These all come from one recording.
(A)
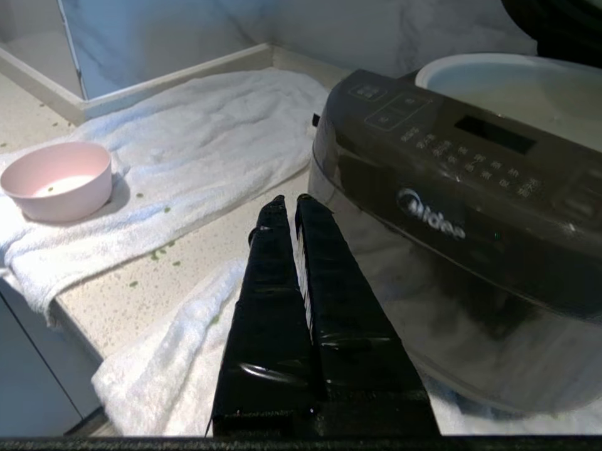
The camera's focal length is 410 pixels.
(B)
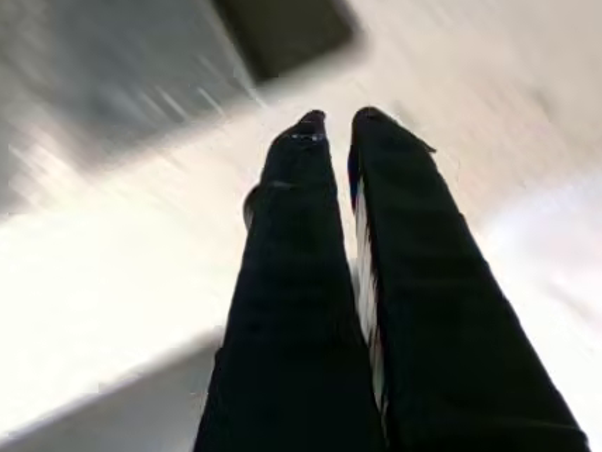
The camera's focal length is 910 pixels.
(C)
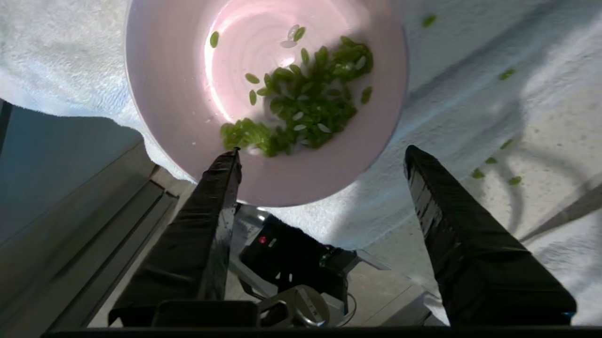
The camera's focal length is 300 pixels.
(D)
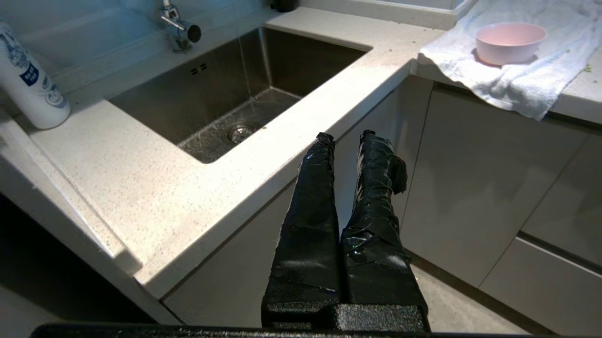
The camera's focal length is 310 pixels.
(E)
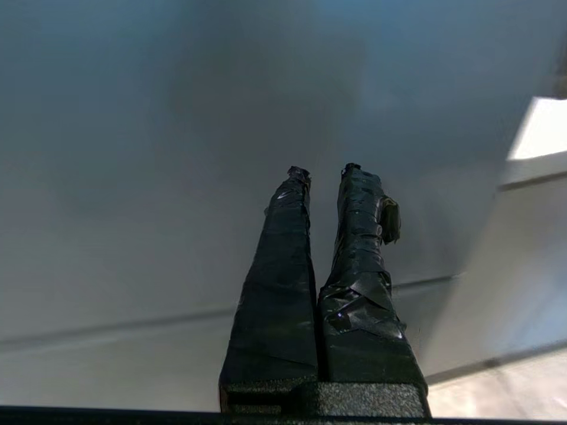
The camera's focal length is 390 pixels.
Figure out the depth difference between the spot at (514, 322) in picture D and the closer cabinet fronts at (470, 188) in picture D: Approx. 18.7 cm
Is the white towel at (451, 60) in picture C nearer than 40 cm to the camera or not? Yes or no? Yes
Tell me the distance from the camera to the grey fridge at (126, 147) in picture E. Approx. 24.6 cm
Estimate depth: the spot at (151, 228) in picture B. Approx. 41.5 cm
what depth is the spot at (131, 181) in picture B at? Approx. 42.0 cm
